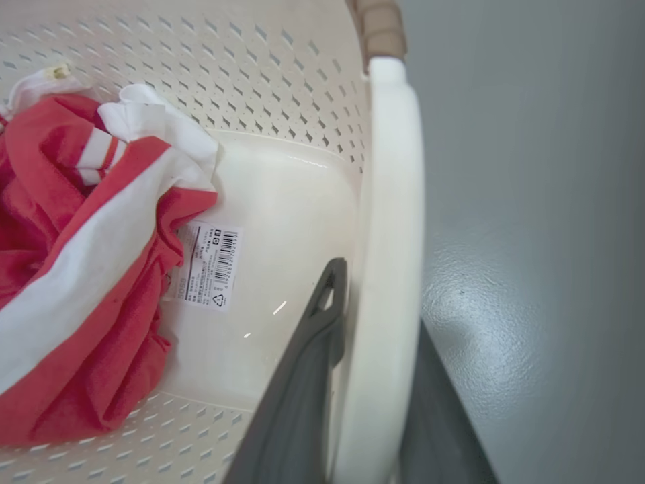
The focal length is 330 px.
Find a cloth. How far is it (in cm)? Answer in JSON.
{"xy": [55, 207], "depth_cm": 15.2}
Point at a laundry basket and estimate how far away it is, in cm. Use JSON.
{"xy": [288, 83], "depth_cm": 16.6}
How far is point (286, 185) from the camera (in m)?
0.229
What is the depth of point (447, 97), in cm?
23.8
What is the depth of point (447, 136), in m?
0.236
